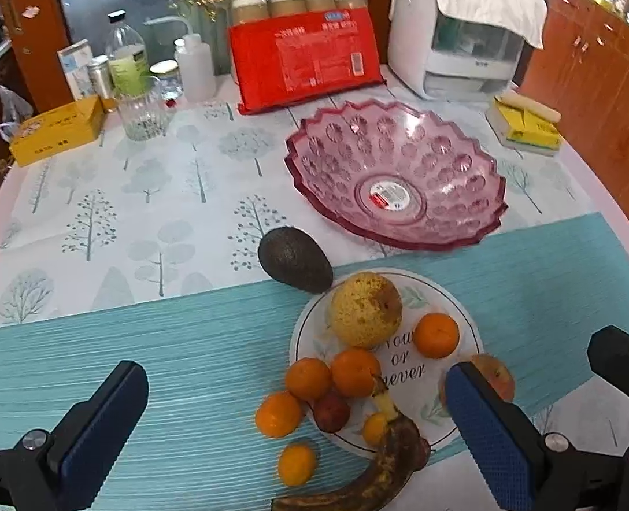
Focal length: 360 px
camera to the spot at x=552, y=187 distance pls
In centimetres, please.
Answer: 52 cm
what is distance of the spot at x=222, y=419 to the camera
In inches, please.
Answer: 11 in
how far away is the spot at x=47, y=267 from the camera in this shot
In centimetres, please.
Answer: 37 cm
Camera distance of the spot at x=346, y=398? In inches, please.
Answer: 12 in
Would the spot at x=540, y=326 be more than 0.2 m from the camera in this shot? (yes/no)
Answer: Yes
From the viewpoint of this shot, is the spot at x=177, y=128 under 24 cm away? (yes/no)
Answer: No
